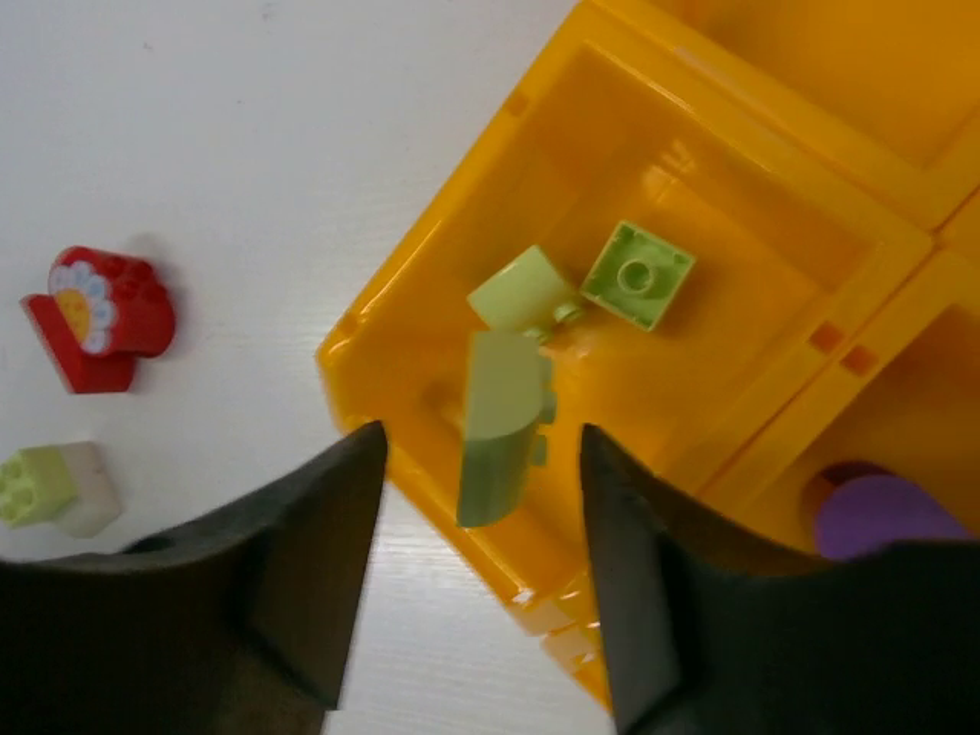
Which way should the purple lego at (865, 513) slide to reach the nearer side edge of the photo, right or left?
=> Right
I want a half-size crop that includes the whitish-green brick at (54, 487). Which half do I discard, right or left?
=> Right
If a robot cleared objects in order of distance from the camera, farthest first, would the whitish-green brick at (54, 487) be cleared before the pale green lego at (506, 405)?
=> Yes
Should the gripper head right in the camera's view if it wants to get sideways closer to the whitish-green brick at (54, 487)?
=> No
